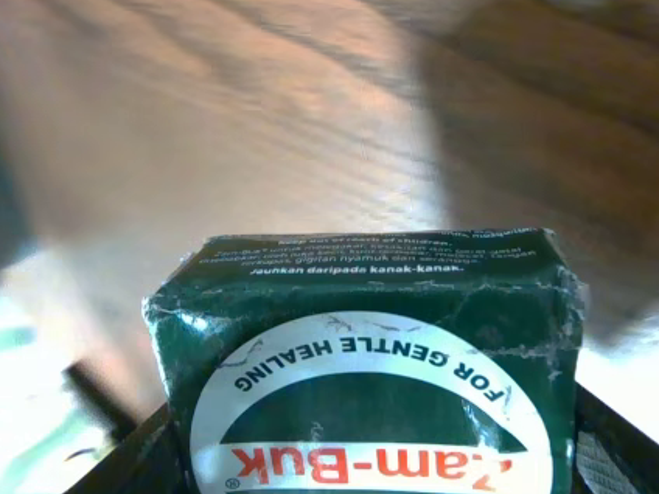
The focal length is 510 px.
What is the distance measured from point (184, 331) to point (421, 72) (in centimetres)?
7.1

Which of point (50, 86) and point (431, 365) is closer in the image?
point (431, 365)

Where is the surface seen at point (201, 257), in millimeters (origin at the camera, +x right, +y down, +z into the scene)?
(-21, 2, 84)

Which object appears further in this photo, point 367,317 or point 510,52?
point 510,52

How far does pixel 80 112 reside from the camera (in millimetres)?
235

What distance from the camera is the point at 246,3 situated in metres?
0.131

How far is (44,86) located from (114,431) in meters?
0.382

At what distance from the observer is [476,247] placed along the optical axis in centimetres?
7.8

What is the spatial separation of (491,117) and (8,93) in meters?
0.295

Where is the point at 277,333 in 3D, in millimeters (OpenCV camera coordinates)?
(-7, 12, 71)

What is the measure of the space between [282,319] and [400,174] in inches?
2.53

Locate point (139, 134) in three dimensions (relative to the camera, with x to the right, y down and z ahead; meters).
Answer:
(-0.077, -0.046, 0.207)

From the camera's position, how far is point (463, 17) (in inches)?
3.69

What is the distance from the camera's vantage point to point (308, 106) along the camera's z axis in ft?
0.438

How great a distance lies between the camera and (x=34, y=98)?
0.874 ft

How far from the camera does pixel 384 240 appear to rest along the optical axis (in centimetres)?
8.5

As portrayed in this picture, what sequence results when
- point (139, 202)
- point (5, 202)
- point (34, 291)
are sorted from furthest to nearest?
point (34, 291), point (5, 202), point (139, 202)

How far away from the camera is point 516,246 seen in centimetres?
7.7

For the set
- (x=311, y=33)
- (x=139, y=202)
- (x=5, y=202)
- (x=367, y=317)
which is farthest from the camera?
(x=5, y=202)

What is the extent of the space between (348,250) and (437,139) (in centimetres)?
4.4

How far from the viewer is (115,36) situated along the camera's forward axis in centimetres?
18.3

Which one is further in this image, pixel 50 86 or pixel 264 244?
pixel 50 86
